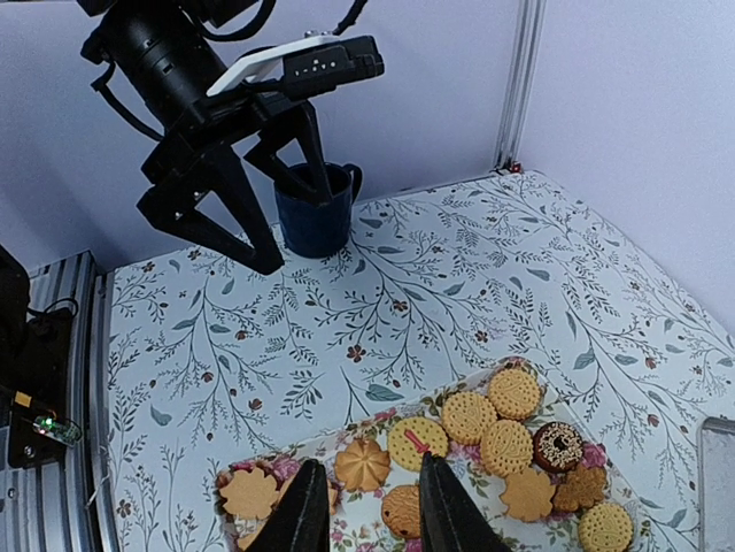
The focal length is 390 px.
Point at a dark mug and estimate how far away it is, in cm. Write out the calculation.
Location: (315, 230)
Endpoints: (278, 211), (350, 211)
Apparent span = 350 − 278 = 72 px
True span ≈ 8.1 cm
Distance from the camera = focal length × true span ÷ apparent span = 390 × 8.1 ÷ 72 = 43.9 cm
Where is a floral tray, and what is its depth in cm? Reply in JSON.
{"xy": [358, 529], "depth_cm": 23.9}
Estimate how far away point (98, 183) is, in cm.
42.2
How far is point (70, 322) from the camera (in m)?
0.366
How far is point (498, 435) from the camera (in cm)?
27.5
